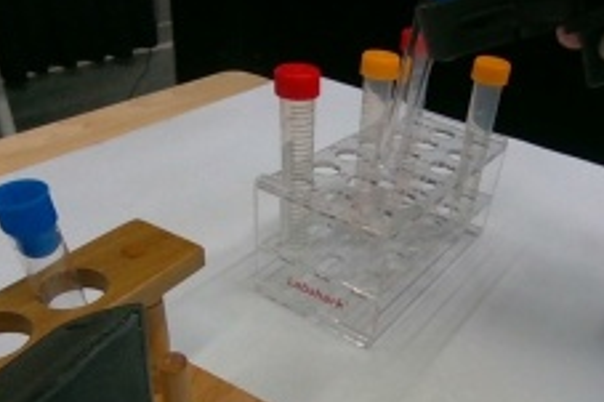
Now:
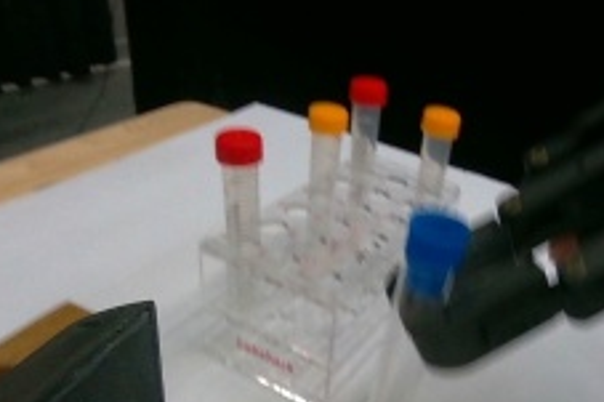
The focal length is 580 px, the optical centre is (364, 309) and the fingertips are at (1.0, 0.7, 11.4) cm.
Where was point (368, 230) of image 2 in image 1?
[417, 175]
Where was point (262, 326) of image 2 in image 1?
[313, 264]
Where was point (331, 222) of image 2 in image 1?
[381, 166]
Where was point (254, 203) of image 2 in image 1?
[308, 143]
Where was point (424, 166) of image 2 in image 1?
[471, 117]
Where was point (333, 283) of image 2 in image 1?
[383, 223]
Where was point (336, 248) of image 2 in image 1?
[386, 191]
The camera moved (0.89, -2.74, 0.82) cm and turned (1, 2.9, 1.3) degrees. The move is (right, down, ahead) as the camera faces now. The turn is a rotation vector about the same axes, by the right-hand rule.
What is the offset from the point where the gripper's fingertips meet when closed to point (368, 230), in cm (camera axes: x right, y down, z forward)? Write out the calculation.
Same point in image 1: (417, 175)
Lens distortion: small
Corrected for the turn = (417, 175) rotated by (-1, -2.9, -1.3) degrees = (384, 185)
Shift in y = 185 - 230 = -45 px
Pixels from centre = 185 - 309 = -124 px
Depth = (focal length * move down - pixels from centre * move ahead) / shift = (580 * (-2.74) - (-124) * 0.82) / (-45) = (-1589.2 - (-101.68)) / (-45) = -1487.52 / (-45) = 33.1 cm
Right of the camera = (x - centre x) * depth / focal length = (368 - 364) * 33.1 / 580 = 0.2 cm
Down from the camera = (y - centre y) * depth / focal length = (230 - 309) * 33.1 / 580 = -4.5 cm
Offset = (right, down, depth) - fingertips = (0.2, -4.5, 33.1) - (1.0, 0.7, 11.4) = (-0.8, -5.2, 21.7) cm
Between the fingers? no
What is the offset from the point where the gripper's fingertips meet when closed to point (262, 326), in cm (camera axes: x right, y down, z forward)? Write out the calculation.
Same point in image 1: (313, 264)
Lens distortion: small
Corrected for the turn = (313, 264) rotated by (-1, -2.9, -1.3) degrees = (282, 275)
Shift in y = 275 - 326 = -51 px
Pixels from centre = 275 - 309 = -34 px
Depth = (focal length * move down - pixels from centre * move ahead) / shift = (580 * (-2.74) - (-34) * 0.82) / (-51) = (-1589.2 - (-27.88)) / (-51) = -1561.32 / (-51) = 30.6 cm
Right of the camera = (x - centre x) * depth / focal length = (262 - 364) * 30.6 / 580 = -5.4 cm
Down from the camera = (y - centre y) * depth / focal length = (326 - 309) * 30.6 / 580 = 0.9 cm
Offset = (right, down, depth) - fingertips = (-5.4, 0.9, 30.6) - (1.0, 0.7, 11.4) = (-6.4, 0.2, 19.2) cm
Between the fingers? no
